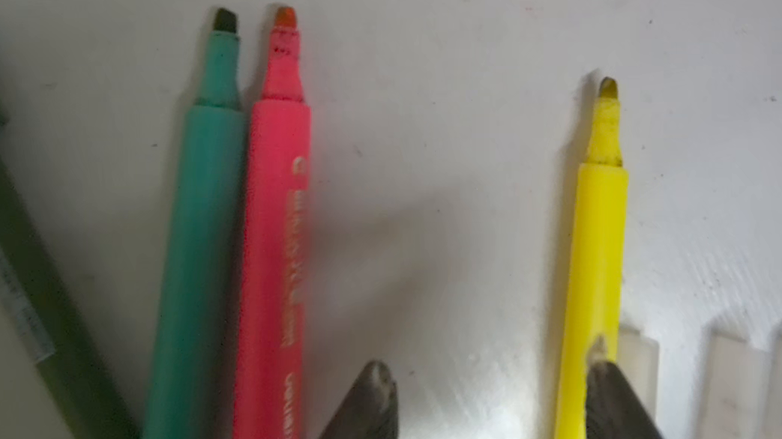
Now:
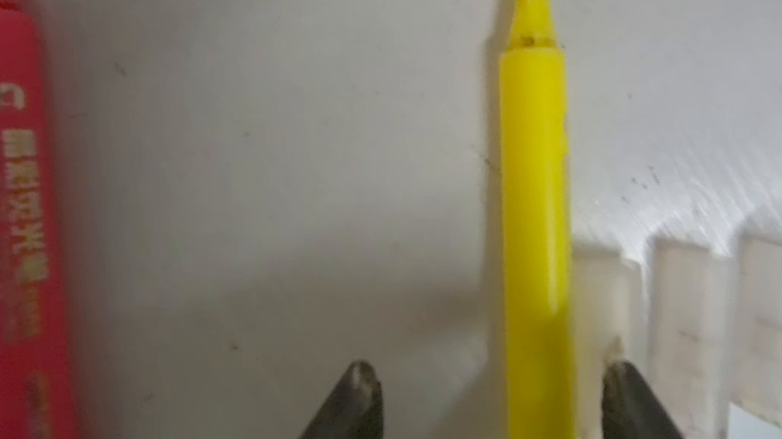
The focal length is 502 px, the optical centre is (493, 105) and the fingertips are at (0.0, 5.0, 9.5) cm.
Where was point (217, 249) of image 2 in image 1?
[409, 294]
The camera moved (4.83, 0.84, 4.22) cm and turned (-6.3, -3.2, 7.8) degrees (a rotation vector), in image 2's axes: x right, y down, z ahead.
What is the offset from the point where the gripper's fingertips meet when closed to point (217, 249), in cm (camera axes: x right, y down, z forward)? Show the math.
Same point in image 1: (409, 294)
Lens distortion: small
Corrected for the turn = (409, 294) rotated by (6.3, 3.2, -7.8) degrees = (462, 240)
Disparity in x = 462 - 217 = 245 px
Pixels from centre = 462 - 493 = -31 px
Depth = (focal length * move right - pixels from centre * move ahead) / disparity = (502 * 4.83 - (-31) * 4.22) / 245 = (2424.66 - (-130.82)) / 245 = 2555.48 / 245 = 10.4 cm
Right of the camera: about -5.7 cm
Down from the camera: about 2.8 cm
Offset = (right, down, depth) - fingertips = (-5.7, 2.8, 10.4) - (0.0, 5.0, 9.5) = (-5.7, -2.2, 0.9) cm
Between the fingers? no
